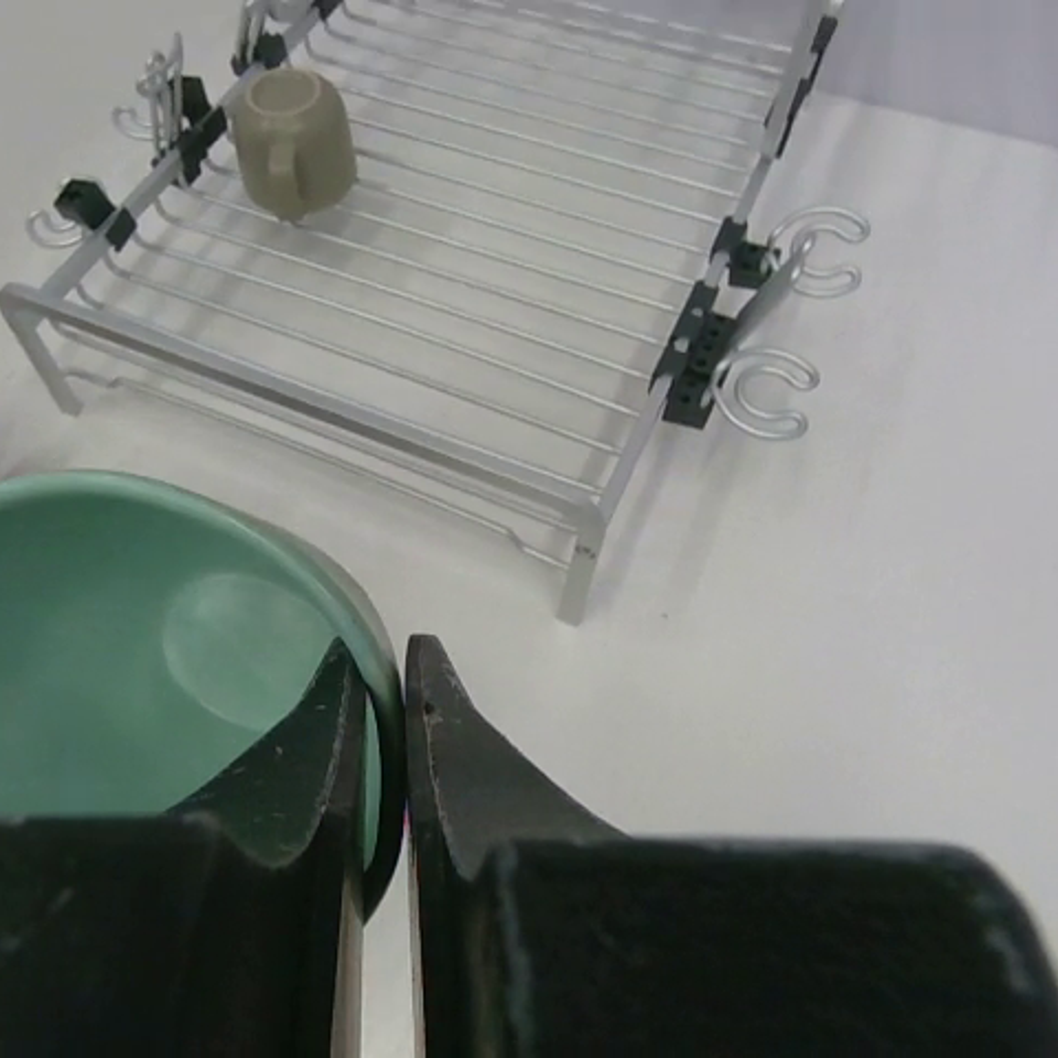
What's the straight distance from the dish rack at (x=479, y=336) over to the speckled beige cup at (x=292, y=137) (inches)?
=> 6
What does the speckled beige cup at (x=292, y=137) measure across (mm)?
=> 61
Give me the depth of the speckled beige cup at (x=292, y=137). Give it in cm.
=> 44
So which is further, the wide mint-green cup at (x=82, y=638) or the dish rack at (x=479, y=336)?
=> dish rack
